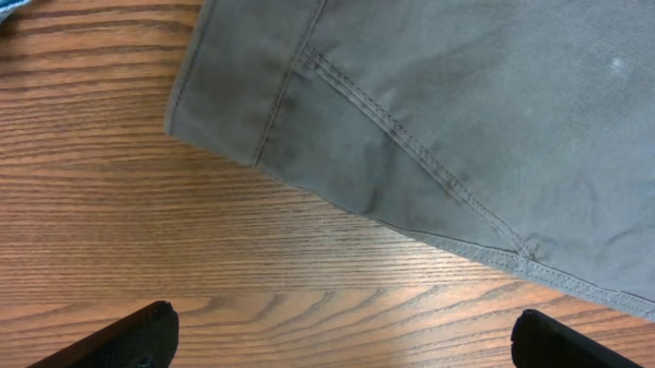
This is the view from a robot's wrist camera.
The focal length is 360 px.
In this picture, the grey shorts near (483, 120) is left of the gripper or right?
Right
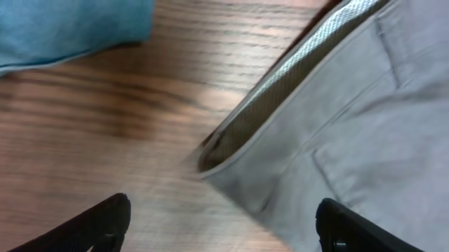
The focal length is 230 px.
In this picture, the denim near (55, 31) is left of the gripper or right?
Left
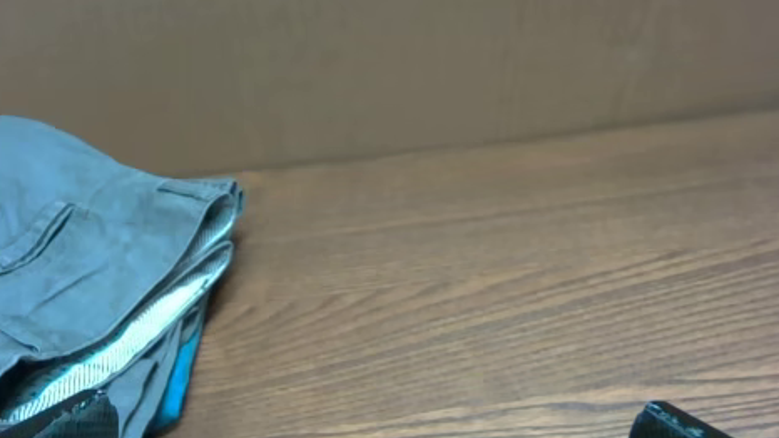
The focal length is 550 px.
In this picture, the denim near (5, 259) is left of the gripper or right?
Left
